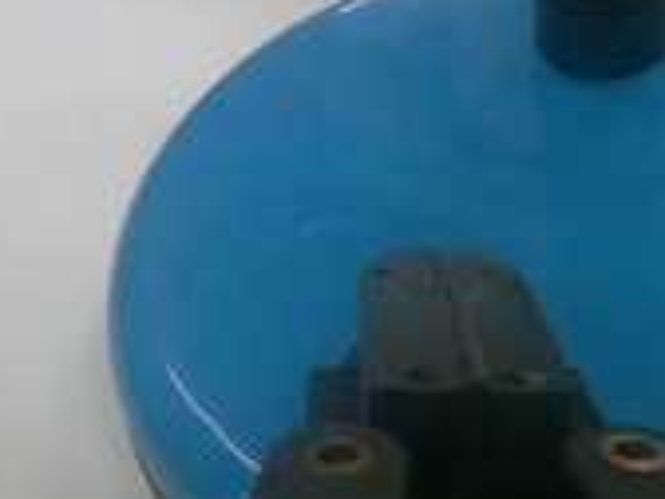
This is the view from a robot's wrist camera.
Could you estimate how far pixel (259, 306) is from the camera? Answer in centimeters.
13.3cm

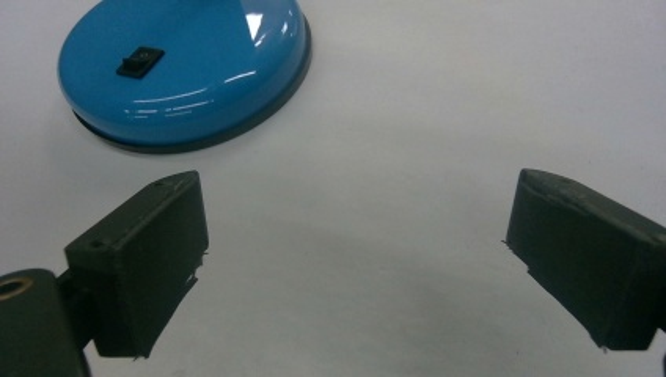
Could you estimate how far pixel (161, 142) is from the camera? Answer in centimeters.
16.6cm

